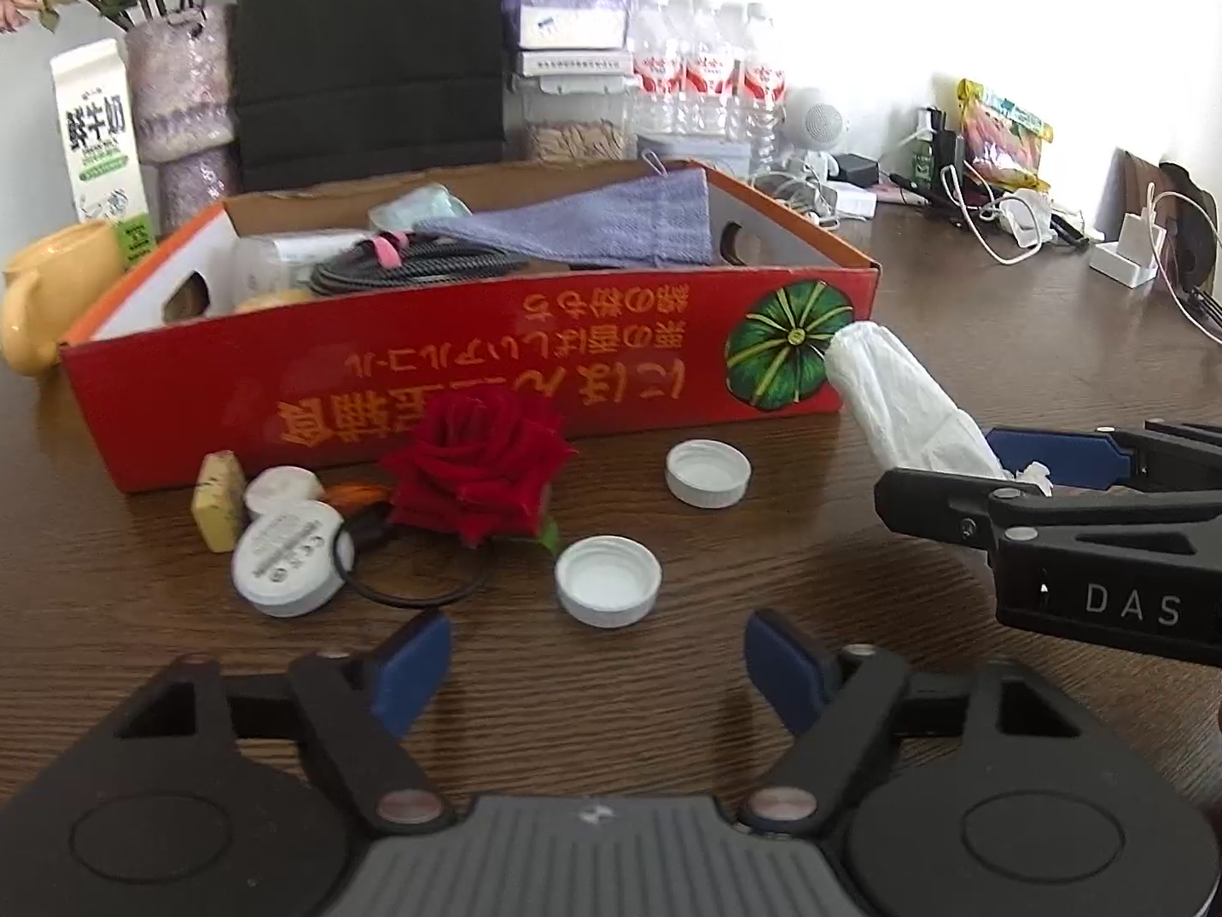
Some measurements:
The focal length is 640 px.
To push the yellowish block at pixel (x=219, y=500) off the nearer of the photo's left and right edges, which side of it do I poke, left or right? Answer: right
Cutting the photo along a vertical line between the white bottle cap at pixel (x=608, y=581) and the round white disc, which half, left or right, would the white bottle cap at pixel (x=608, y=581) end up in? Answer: right
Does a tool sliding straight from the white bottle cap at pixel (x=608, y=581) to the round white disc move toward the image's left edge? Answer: yes
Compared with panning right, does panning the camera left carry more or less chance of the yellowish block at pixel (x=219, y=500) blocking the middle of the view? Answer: more
